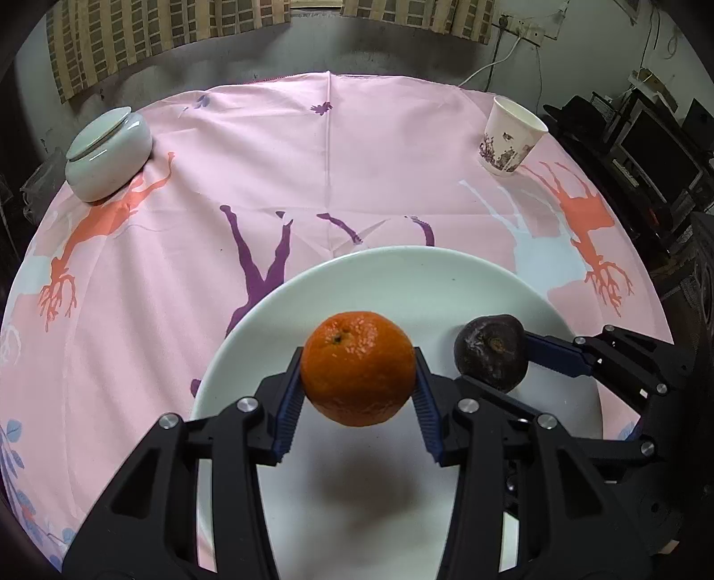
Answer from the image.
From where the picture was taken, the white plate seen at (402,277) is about 0.169 metres away.
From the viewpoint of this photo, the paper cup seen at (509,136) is 0.235 metres away.
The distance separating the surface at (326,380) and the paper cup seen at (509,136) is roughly 0.299 metres.
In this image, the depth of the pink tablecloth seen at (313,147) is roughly 0.272 metres.
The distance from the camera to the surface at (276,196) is 0.230 metres.
